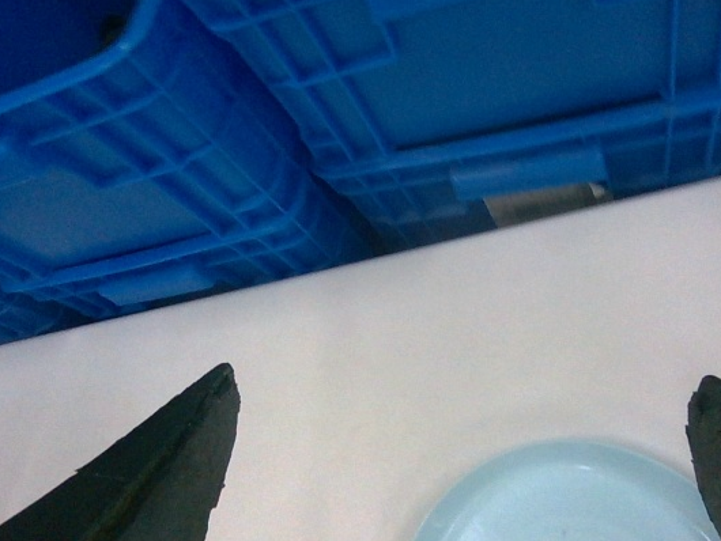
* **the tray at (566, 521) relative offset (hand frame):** Right 70 millimetres, down 187 millimetres, forward 101 millimetres.
